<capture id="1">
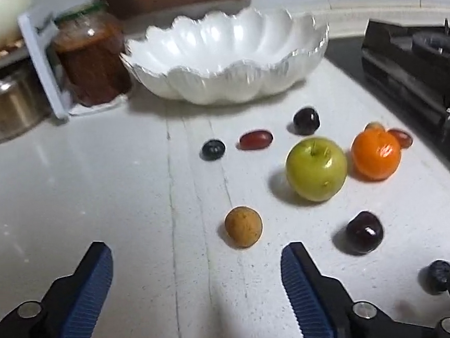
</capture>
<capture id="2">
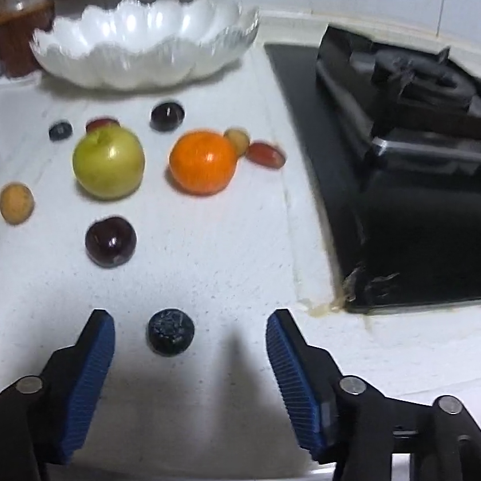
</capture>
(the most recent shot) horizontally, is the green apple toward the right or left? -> left
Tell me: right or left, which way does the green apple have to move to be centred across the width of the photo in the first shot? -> left
